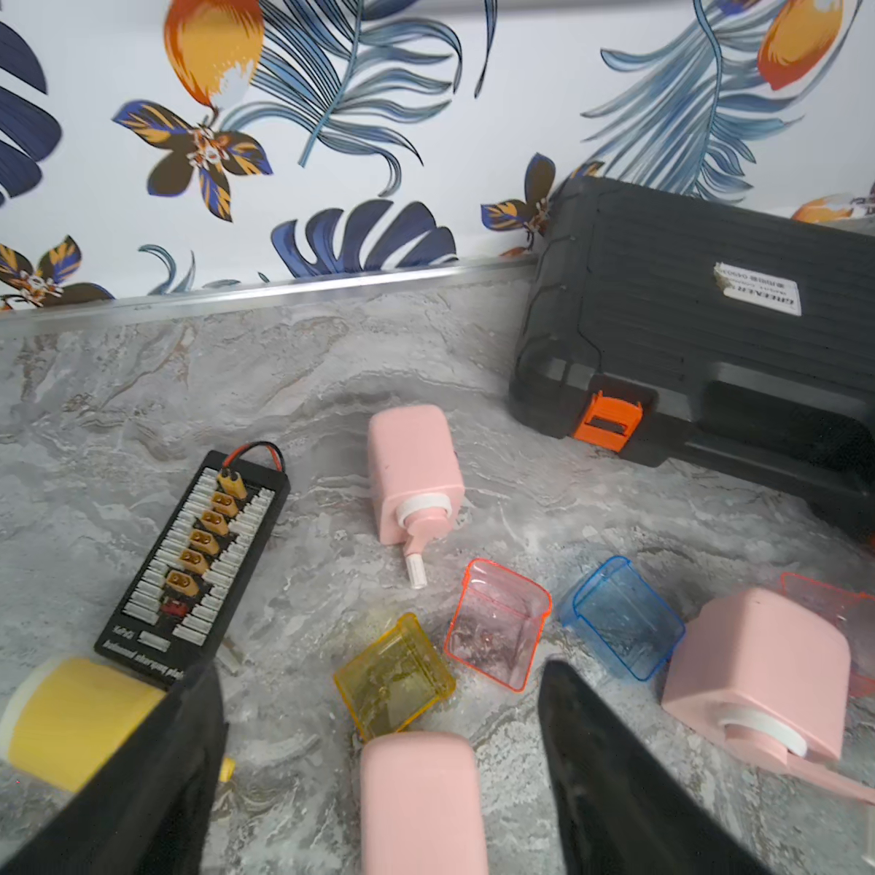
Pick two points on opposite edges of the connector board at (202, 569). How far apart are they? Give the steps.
Physical span ≈ 7.0 cm
Opposite edges: (155, 543), (242, 592)
Span in the image = √((242 - 155)² + (592 - 543)²) = 100 px
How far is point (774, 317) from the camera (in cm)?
38.8
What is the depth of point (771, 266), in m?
0.423
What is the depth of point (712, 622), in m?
0.286
